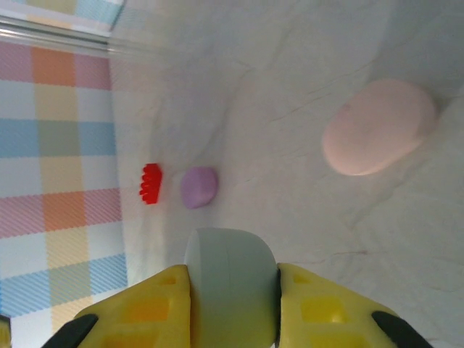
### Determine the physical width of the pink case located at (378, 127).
4.1 centimeters

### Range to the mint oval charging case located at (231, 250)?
8.3 centimeters

